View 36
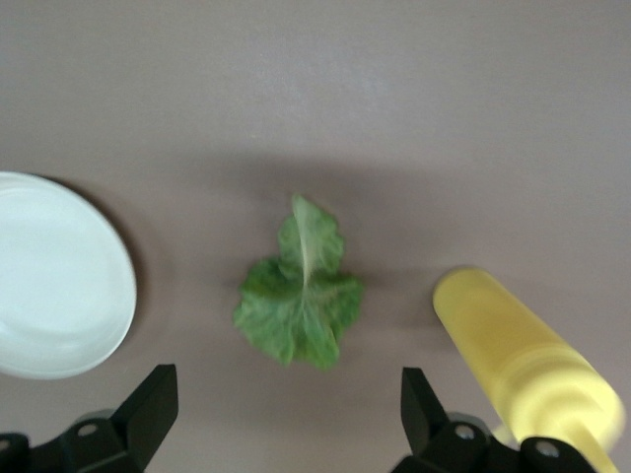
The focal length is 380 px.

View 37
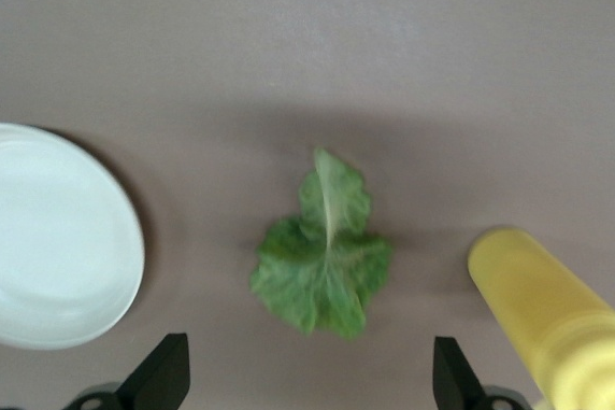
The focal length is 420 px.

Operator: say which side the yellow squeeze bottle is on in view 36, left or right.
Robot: right
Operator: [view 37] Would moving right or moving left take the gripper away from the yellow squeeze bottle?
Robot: left
